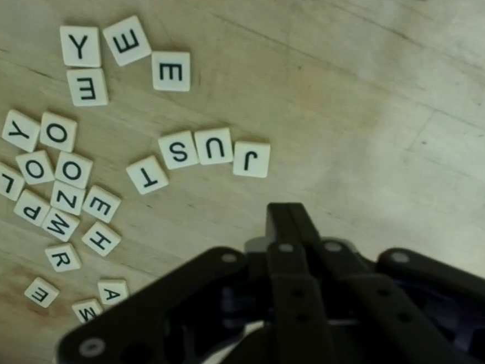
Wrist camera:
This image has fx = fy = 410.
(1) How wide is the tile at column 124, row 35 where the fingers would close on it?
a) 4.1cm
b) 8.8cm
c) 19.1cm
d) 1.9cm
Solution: d
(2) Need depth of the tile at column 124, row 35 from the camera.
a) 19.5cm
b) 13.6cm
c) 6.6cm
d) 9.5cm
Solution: a
